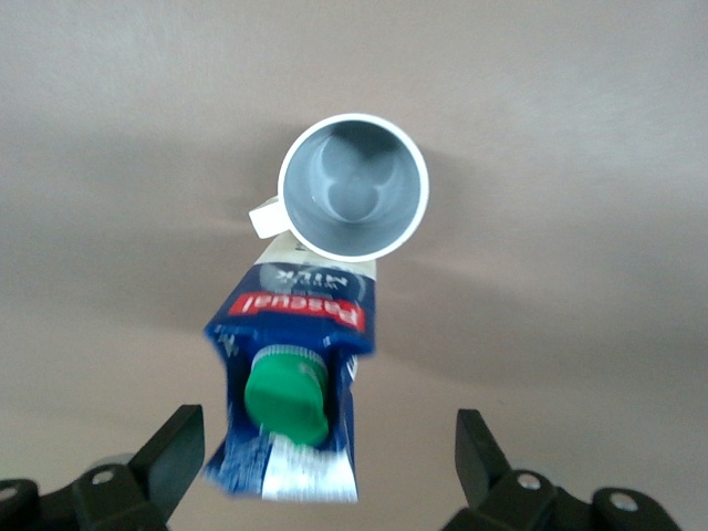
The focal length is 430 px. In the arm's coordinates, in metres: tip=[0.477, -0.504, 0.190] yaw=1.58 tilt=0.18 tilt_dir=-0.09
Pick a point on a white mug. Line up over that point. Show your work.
White mug: at (350, 199)
Going straight down, the gripper lands at: (330, 432)
Gap right in the picture ≈ 0.004 m
Gap up in the picture ≈ 0.069 m
Picture right, in the arm's axes = (cos(yaw), sin(yaw)) = (cos(1.58), sin(1.58)) = (-0.009, 1.000)
Picture up, in the arm's axes = (-sin(yaw), cos(yaw)) = (-1.000, -0.009)
Move = gap right × picture right + gap up × picture up = 0.004 × (-0.009, 1.000) + 0.069 × (-1.000, -0.009) = (-0.069, 0.003) m
New position = tip + move = (0.477, -0.504) + (-0.069, 0.003) = (0.408, -0.501) m
Length of the move = √((-0.069)² + 0.003²) = 0.069 m
Lined up before the move (within 0.02 m)? 0.069 ≥ 0.02, so no
